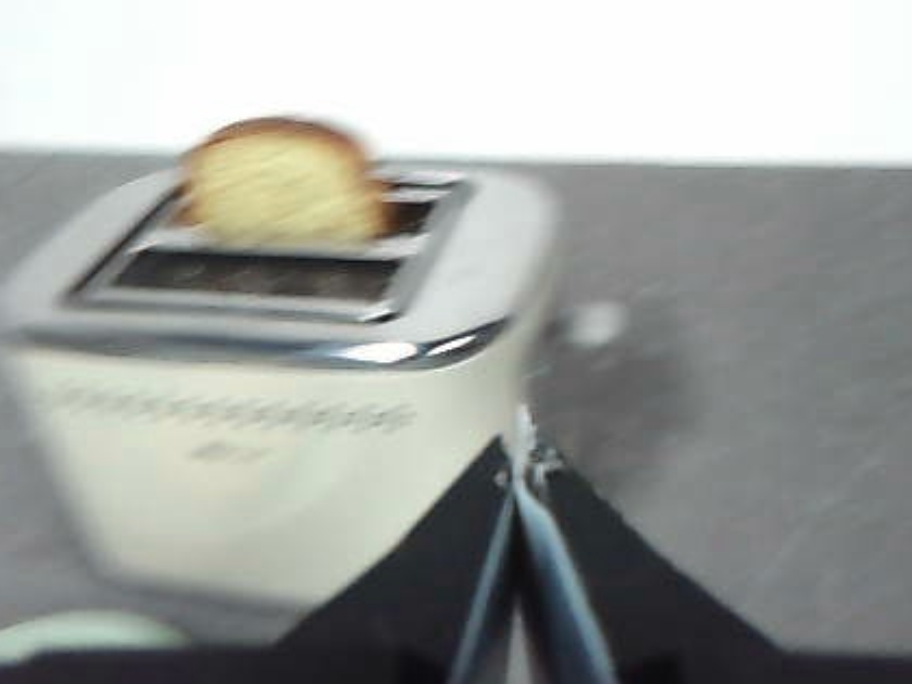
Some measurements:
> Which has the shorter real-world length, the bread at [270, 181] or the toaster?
bread
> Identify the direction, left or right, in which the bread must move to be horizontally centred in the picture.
right
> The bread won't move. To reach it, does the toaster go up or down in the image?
up
